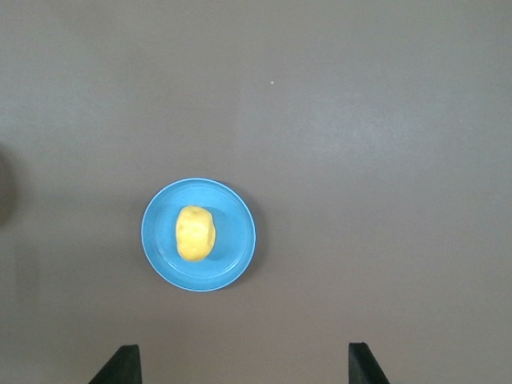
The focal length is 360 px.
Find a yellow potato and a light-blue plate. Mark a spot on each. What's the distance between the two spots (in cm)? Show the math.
Yellow potato: pixel (196, 229), depth ≈ 56.1 cm
Light-blue plate: pixel (228, 260), depth ≈ 62.0 cm
Difference in the image plane ≈ 7.1 cm
Depth difference = 62.0 − 56.1 = 5.9 cm
Total distance = √(difference in the image plane² + depth difference²) = √(7.1² + 5.9²) = 9.2 cm
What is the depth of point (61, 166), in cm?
62.1
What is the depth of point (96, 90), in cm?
59.5
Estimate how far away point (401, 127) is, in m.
0.575
